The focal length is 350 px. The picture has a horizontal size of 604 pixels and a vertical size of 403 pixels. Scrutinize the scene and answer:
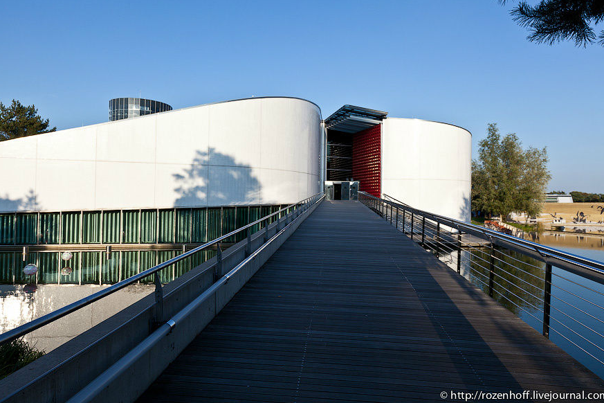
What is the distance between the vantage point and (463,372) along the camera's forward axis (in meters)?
3.16

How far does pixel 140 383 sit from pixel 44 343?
45.7 ft

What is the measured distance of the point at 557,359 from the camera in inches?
134

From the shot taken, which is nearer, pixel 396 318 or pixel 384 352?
pixel 384 352

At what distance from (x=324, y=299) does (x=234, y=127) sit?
22.7m

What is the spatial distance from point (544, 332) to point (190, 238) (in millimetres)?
22952

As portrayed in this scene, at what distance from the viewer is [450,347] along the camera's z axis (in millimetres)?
3658

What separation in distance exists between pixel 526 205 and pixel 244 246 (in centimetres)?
5479

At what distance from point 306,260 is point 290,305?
2852 mm

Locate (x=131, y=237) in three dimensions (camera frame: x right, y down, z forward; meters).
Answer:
(-11.44, 2.42, 23.36)

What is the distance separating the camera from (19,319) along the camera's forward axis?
1351 cm

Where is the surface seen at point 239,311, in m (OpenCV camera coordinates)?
(-0.82, 1.45, 4.59)

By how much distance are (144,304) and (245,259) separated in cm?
243

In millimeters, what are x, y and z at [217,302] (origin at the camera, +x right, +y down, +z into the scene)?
(-1087, 1304, 4497)

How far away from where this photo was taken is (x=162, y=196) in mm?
23668

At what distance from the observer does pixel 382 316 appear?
14.8 feet

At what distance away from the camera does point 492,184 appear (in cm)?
5250

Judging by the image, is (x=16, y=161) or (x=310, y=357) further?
(x=16, y=161)

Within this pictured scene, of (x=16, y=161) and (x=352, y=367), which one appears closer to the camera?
(x=352, y=367)

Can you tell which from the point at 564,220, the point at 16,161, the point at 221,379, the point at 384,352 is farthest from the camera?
the point at 564,220

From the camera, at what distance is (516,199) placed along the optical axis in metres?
50.1

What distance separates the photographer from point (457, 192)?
38.2 meters

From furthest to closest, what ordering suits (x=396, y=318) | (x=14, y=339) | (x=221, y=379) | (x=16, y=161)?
(x=16, y=161)
(x=396, y=318)
(x=221, y=379)
(x=14, y=339)
